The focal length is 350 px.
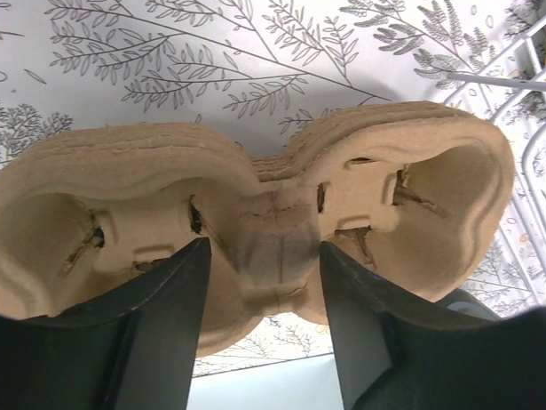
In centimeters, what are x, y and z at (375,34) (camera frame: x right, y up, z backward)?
(5.2, 8.6, -17.5)

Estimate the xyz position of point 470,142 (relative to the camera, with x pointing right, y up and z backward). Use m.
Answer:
(0.077, 0.024, -0.137)

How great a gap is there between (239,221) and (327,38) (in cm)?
10.3

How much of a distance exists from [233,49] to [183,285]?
11.2 cm

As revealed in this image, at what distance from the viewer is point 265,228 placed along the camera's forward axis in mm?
134

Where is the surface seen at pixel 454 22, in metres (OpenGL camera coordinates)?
(0.095, 0.095, -0.183)

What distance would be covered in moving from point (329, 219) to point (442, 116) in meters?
0.080

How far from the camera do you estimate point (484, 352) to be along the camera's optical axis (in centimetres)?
4.4

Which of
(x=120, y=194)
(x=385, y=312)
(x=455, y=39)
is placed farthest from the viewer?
(x=455, y=39)

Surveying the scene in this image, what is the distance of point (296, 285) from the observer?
0.510 feet

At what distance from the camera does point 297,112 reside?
185 millimetres

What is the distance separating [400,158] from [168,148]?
0.085 metres

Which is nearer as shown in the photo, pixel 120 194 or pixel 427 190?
pixel 120 194

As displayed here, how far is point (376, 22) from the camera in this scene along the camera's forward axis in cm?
17.3

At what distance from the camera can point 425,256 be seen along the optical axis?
187 mm

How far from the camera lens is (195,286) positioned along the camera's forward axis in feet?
0.413

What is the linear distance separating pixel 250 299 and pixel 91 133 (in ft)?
0.301

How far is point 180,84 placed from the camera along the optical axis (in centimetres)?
16.3

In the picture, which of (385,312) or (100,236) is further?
(100,236)

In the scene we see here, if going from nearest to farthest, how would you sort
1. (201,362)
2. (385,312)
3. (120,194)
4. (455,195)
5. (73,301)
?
1. (385,312)
2. (120,194)
3. (73,301)
4. (455,195)
5. (201,362)

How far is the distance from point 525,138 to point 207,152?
22.8 cm

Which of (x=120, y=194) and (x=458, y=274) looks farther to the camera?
(x=458, y=274)

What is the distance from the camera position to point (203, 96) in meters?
0.169
